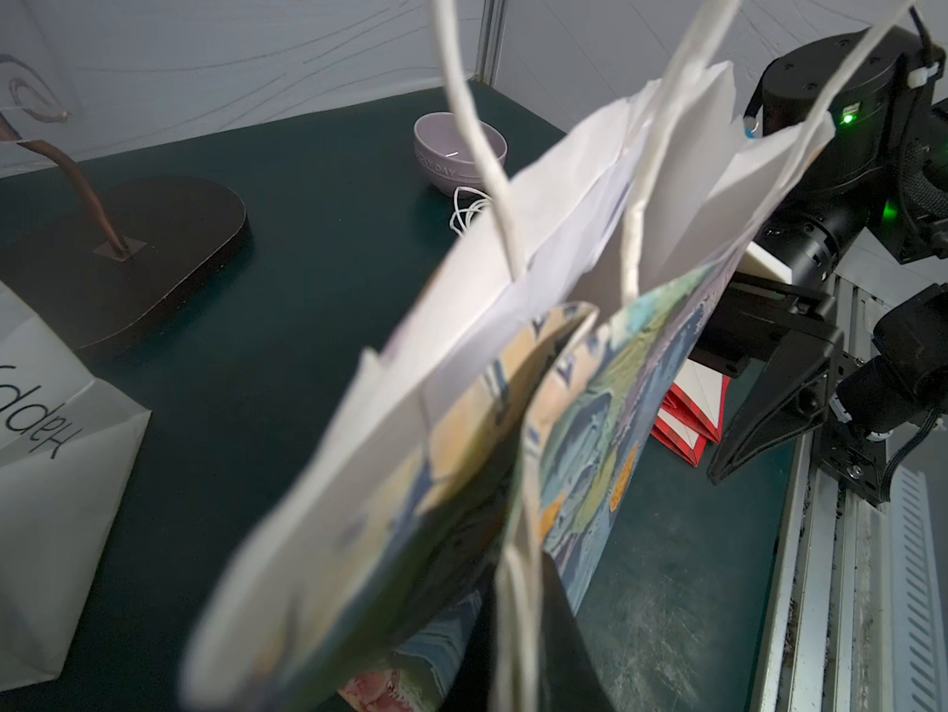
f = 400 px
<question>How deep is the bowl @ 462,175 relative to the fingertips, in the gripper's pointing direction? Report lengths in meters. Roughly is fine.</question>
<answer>0.44 meters</answer>
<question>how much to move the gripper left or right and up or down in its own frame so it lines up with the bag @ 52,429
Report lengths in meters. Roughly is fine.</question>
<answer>0.25 meters to the left; 0.04 meters down</answer>
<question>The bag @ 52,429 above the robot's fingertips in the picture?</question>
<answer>yes</answer>
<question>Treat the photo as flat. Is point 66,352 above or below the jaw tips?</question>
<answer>above</answer>
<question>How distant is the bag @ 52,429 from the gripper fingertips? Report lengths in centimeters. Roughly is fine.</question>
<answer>27 centimeters</answer>
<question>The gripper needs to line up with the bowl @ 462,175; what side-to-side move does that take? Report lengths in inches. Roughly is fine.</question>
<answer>3 inches to the left</answer>
